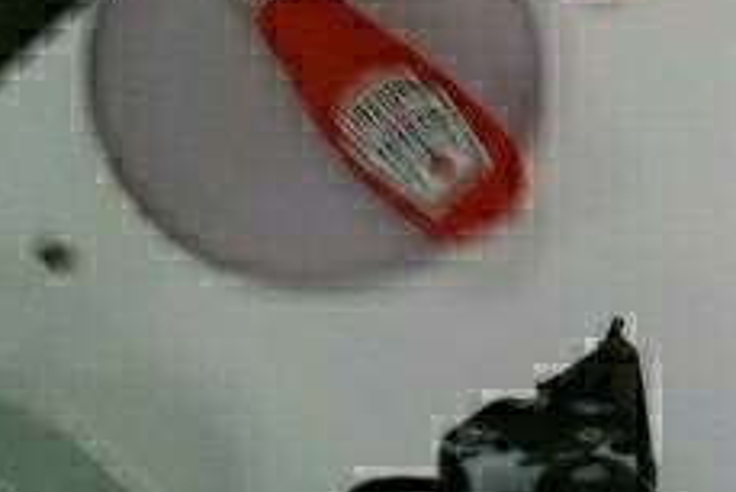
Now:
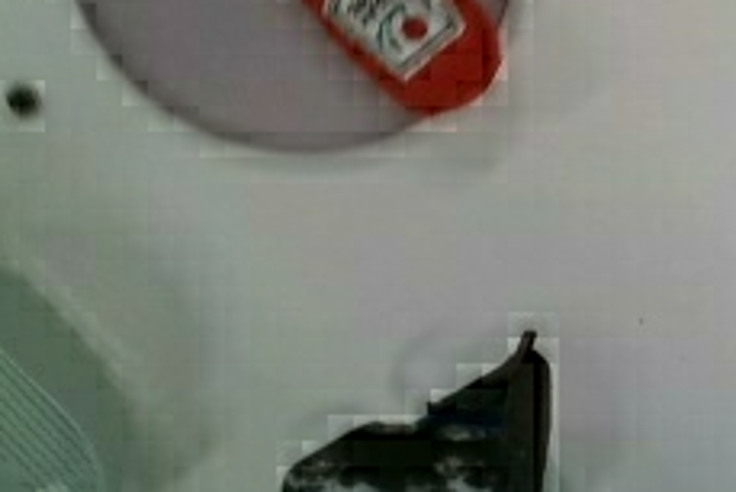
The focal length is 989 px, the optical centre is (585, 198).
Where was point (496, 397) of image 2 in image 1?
on the gripper
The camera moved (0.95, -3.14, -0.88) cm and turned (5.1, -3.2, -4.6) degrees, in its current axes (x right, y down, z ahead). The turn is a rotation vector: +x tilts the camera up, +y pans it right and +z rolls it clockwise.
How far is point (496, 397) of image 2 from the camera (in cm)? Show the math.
Same point in image 1: it moves with the camera, so can't triangulate
Estimated depth ≈ 13.6 cm
